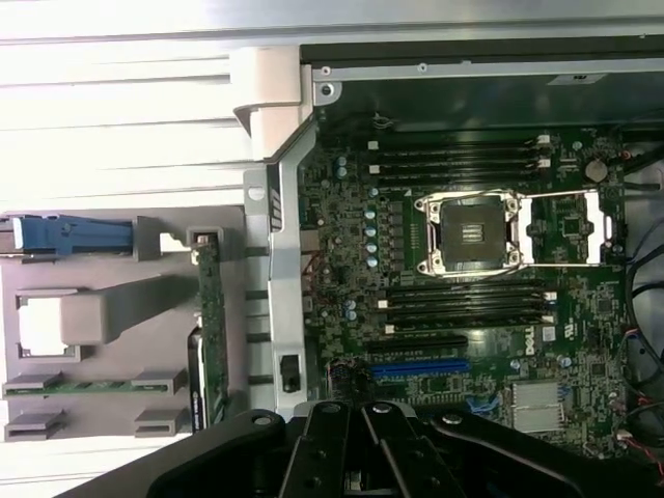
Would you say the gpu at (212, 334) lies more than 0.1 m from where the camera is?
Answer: yes
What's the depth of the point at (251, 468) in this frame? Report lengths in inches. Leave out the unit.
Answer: 3.8
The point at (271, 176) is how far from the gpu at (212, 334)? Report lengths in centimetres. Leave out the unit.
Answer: 14.8
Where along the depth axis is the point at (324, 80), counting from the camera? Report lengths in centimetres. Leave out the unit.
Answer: 20.8
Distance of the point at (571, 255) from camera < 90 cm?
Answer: yes
